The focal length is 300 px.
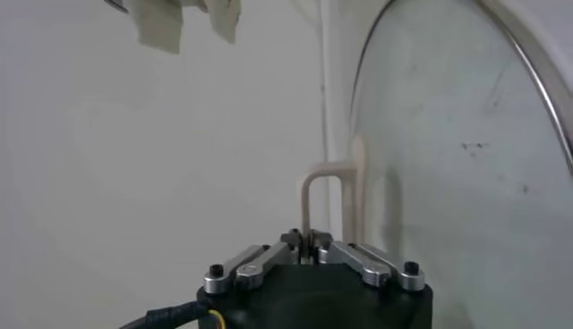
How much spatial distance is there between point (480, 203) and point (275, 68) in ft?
1.621

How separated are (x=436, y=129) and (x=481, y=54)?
4.5 cm

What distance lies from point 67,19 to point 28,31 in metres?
0.082

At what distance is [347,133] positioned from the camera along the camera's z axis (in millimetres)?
378

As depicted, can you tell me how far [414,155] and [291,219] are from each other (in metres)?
0.460

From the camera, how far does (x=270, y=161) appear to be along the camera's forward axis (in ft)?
1.961

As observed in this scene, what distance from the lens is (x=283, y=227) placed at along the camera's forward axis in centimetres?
62.6

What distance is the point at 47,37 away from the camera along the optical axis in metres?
0.553

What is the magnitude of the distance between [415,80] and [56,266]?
0.805m

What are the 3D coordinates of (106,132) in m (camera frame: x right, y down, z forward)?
(-0.368, -0.069, 0.586)

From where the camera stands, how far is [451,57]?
137 mm

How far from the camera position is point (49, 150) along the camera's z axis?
1.958 feet

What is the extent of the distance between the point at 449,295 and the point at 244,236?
0.518 meters

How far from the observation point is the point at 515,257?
107 mm

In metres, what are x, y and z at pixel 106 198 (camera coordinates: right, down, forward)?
(-0.385, 0.064, 0.613)

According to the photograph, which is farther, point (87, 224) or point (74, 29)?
point (87, 224)

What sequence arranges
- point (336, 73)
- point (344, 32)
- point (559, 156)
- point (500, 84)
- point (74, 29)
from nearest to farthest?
point (559, 156) < point (500, 84) < point (344, 32) < point (336, 73) < point (74, 29)

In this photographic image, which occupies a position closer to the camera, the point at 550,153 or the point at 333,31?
the point at 550,153

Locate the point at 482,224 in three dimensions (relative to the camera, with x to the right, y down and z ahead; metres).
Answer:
(0.082, 0.025, 0.124)

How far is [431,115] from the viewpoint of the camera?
0.525 ft

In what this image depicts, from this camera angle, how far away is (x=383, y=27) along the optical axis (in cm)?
21.2

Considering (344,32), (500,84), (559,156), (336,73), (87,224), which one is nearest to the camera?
(559,156)

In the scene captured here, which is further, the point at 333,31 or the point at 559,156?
the point at 333,31
